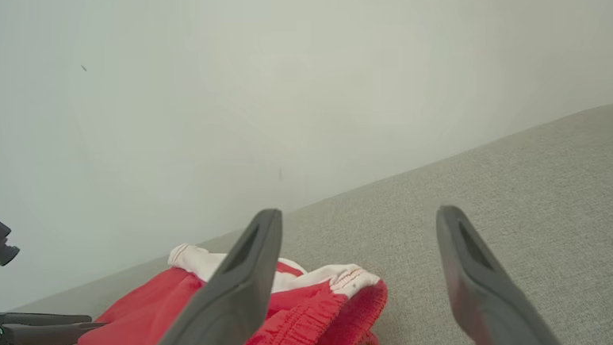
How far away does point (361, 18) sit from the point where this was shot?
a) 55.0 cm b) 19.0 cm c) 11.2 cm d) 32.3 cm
a) 55.0 cm

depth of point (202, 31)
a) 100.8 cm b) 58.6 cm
b) 58.6 cm

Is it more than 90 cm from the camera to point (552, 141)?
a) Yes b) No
b) No

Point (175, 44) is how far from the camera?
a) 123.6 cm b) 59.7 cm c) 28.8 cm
b) 59.7 cm

